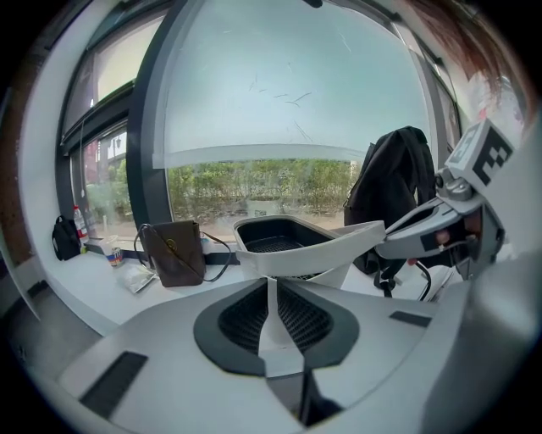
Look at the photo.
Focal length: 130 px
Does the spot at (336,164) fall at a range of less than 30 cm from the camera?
nope
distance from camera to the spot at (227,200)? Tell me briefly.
Looks like 45.0 cm.
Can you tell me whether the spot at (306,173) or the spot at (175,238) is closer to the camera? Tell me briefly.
The spot at (175,238), it seems.
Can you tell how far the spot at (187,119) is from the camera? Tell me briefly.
Looks like 33.3 cm.
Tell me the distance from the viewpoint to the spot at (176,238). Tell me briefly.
29.5 cm from the camera.
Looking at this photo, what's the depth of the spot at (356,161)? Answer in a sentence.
The spot at (356,161) sits about 44.9 cm away.
